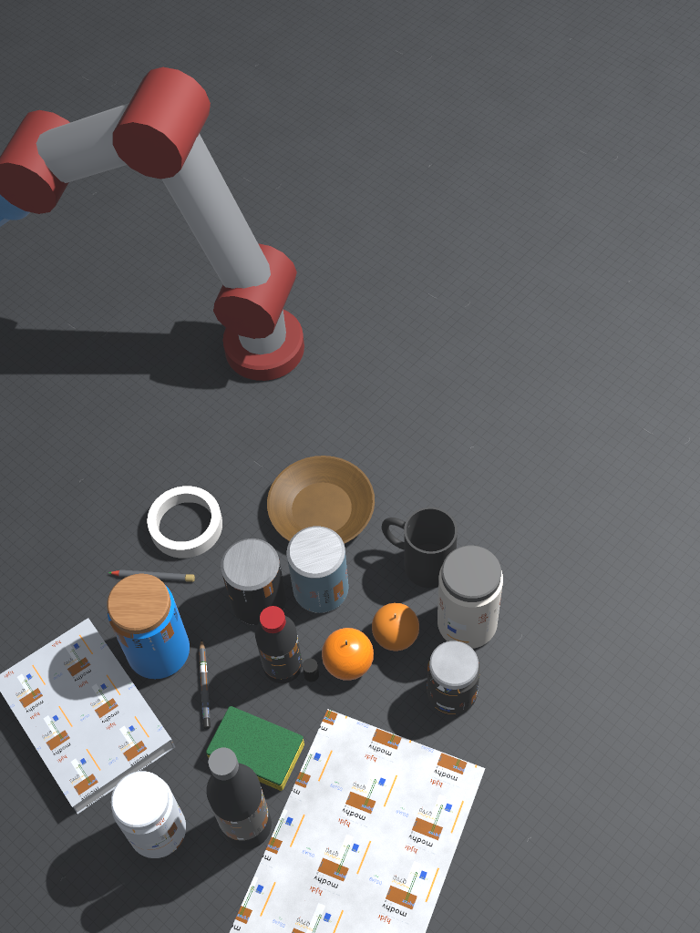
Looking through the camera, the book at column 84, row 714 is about 1.59 m away.
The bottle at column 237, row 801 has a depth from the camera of 1.39 m.
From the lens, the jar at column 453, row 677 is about 1.53 m away.
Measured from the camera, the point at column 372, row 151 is 2.13 m away.
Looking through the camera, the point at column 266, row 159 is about 2.13 m away.
